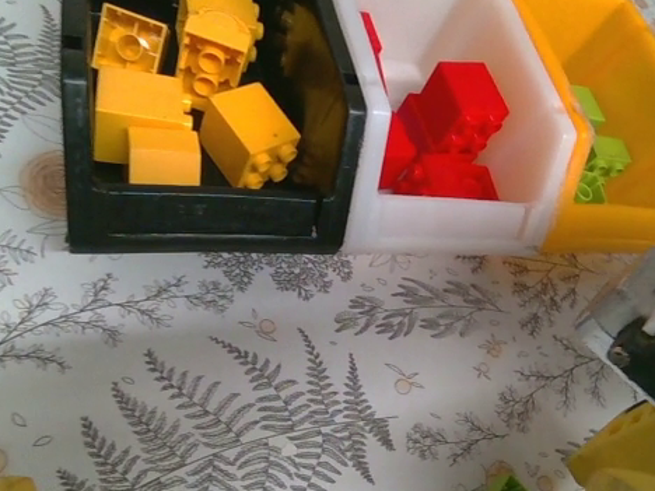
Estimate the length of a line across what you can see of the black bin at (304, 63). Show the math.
True size ≈ 11.8 cm
Edge pixels: (63, 107), (364, 107)
Size in pixels = 364 - 63 = 301 px
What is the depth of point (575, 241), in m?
0.307
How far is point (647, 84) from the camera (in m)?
0.353
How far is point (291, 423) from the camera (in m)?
0.243
